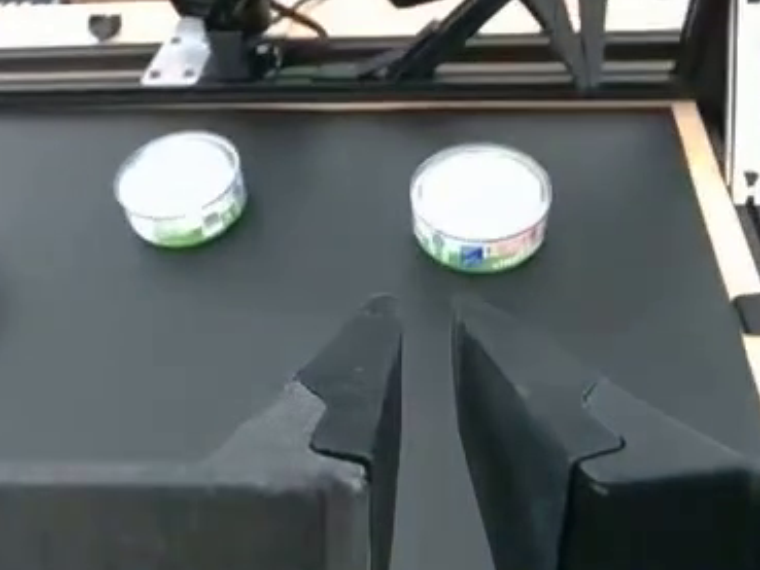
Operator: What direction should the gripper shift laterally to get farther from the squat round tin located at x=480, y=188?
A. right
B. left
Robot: B.
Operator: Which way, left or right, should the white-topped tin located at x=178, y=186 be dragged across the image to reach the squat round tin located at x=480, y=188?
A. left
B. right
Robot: B.
